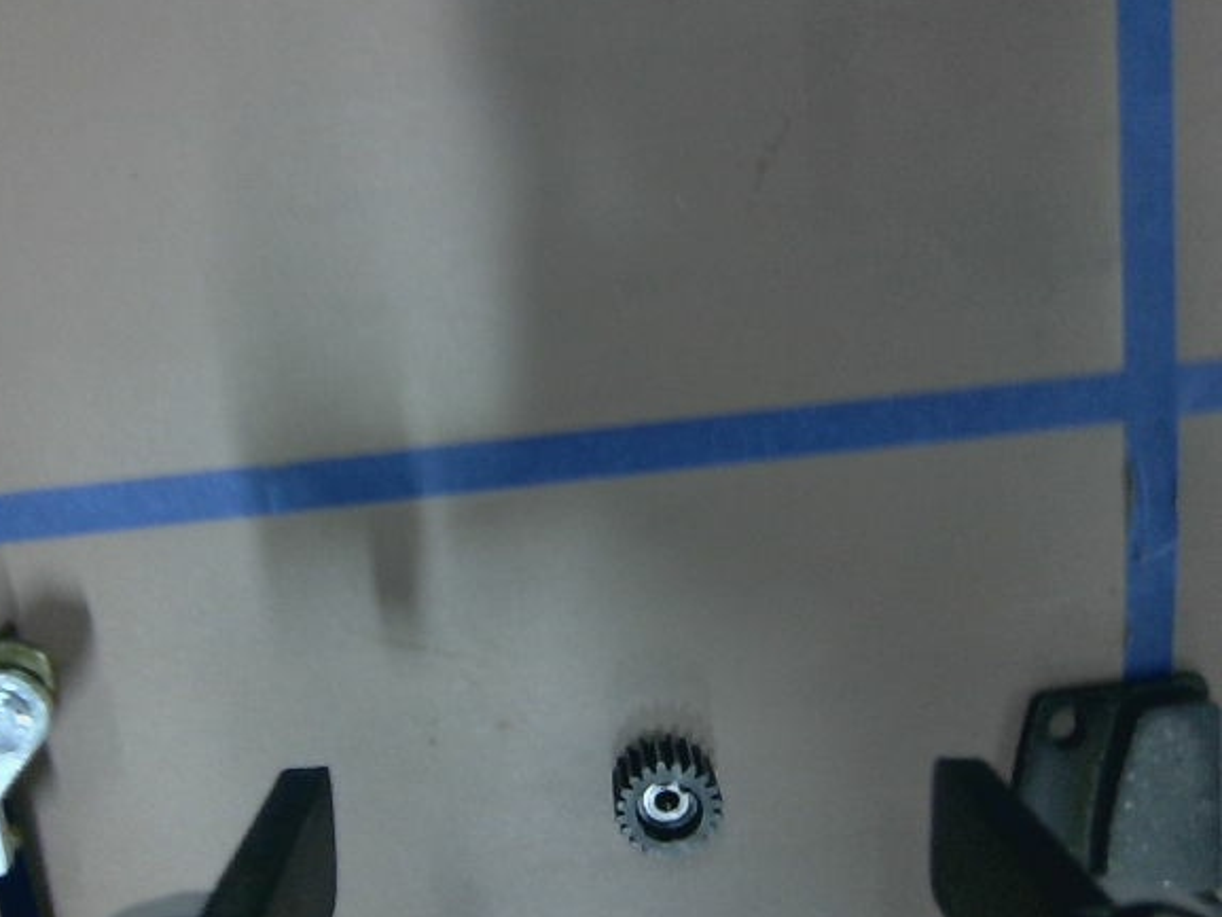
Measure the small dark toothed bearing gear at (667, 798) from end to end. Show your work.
Real span ≈ 2.4 cm
Edge pixels: (667, 733), (667, 850)
Apparent span = 850 - 733 = 117 px
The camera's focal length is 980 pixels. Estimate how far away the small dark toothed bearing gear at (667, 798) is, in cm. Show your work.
Depth = focal length * real span / apparent span = 980 * 2.4 / 117 = 20.1 cm
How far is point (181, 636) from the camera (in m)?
0.197
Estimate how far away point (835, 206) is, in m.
0.181
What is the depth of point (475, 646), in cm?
19.8
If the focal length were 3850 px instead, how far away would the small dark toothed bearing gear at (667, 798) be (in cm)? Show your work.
Depth = focal length * real span / apparent span = 3850 * 2.4 / 117 = 79.0 cm
